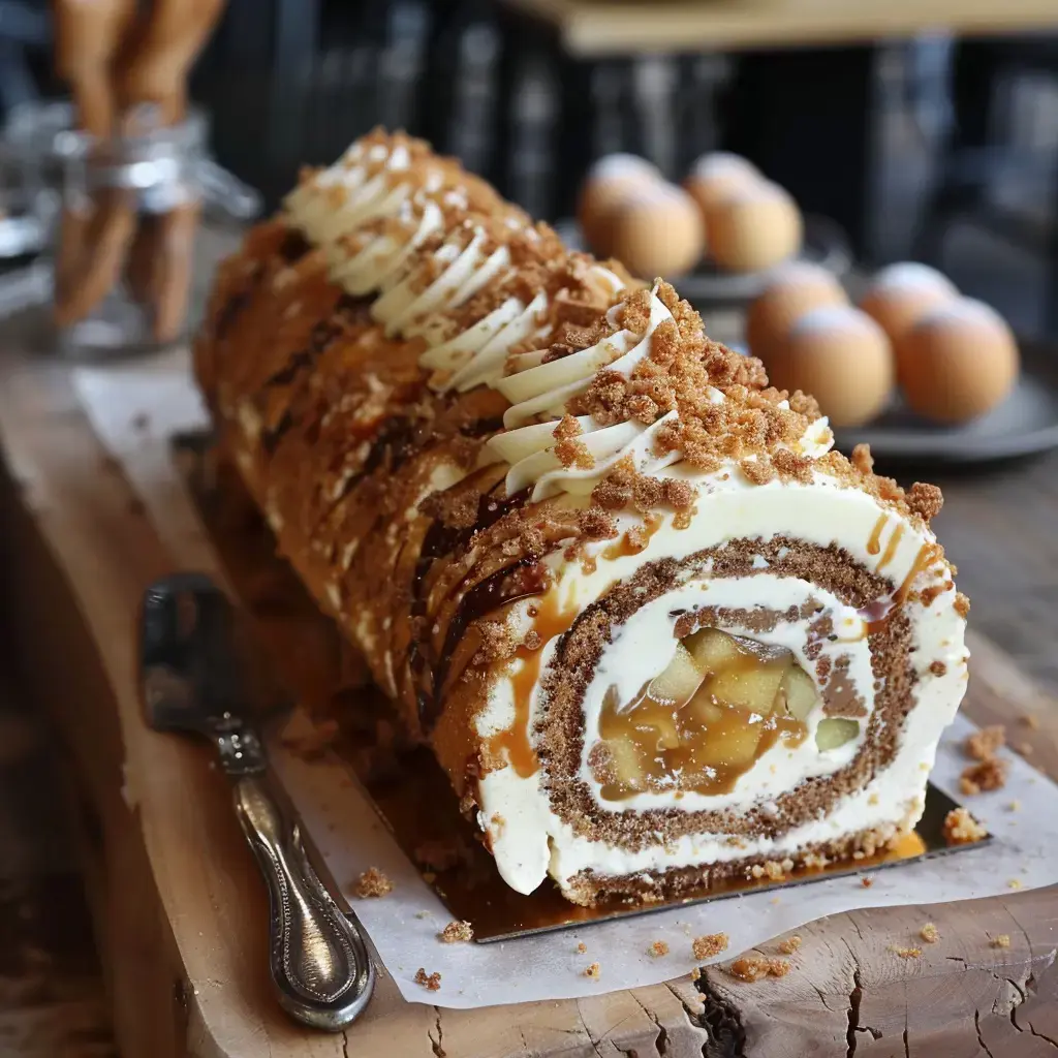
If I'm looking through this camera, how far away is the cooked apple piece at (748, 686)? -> approx. 0.558 metres
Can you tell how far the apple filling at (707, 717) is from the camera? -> approx. 0.557 metres
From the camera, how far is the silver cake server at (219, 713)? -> approx. 0.628 metres
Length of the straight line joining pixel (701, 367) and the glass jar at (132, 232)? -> approx. 0.394 metres
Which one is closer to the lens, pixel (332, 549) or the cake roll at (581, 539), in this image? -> the cake roll at (581, 539)
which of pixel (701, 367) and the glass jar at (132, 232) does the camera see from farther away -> the glass jar at (132, 232)
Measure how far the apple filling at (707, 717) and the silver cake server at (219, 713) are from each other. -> approx. 0.142 metres
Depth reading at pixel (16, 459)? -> approx. 0.796 metres
